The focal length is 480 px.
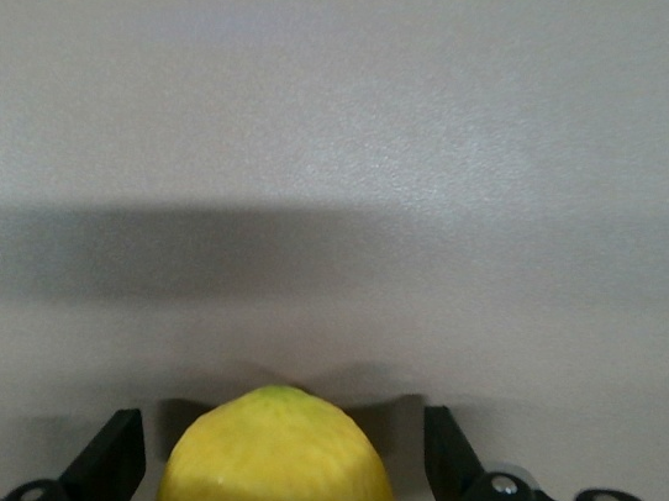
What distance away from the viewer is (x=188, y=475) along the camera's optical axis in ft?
0.379

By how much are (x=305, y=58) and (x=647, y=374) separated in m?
0.144

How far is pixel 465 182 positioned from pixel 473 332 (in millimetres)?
46

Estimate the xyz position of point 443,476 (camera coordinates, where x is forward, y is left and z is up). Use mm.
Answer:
(128, -29, -60)

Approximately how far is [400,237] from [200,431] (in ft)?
0.256

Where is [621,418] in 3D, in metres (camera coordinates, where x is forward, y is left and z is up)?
(0.154, -0.091, -0.053)

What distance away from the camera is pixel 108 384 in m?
0.145

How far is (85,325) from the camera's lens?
143 millimetres

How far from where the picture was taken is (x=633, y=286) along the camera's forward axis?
0.493 feet

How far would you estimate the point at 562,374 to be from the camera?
0.152m

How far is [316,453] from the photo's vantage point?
118 mm

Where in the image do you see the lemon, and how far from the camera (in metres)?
(277,468), 0.114 metres

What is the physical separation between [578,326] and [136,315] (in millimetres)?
136

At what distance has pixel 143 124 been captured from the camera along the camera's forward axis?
13.9 cm

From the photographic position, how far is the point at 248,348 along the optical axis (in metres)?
0.146
